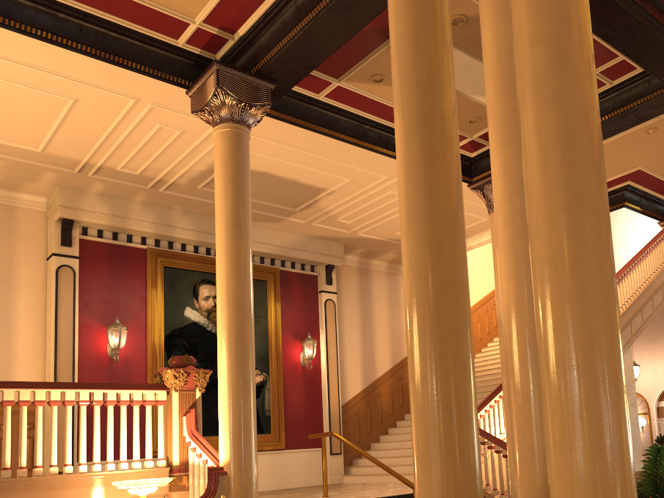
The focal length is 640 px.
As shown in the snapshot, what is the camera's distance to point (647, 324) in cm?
1369

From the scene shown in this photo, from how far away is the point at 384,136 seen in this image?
8548 millimetres

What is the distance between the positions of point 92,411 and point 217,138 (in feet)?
17.4

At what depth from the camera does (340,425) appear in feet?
40.2

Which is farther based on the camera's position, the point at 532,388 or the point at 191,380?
the point at 191,380

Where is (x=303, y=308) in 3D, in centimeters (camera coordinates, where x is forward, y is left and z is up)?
(1263, 56, -117)

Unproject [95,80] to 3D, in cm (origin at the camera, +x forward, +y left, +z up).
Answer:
(766, 257, 177)

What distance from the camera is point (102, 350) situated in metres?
10.2

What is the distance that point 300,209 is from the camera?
37.1 ft

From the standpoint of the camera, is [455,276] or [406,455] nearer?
[455,276]

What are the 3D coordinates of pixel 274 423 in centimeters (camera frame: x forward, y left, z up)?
(1148, 105, -318)

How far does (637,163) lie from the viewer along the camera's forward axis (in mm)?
9735

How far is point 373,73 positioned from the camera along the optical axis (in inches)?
292

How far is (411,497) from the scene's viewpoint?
8102 mm

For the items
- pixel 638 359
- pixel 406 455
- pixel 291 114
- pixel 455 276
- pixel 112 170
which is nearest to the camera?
pixel 455 276

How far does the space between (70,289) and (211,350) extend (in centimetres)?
244

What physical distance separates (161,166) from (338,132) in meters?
2.93

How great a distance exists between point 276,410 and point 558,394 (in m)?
9.59

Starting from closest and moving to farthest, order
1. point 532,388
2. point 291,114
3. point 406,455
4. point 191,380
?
point 532,388
point 191,380
point 291,114
point 406,455

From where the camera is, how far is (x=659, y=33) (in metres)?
6.32

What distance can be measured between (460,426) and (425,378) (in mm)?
300

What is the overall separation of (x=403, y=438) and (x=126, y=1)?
9.22 meters

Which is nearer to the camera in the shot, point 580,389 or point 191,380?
point 580,389
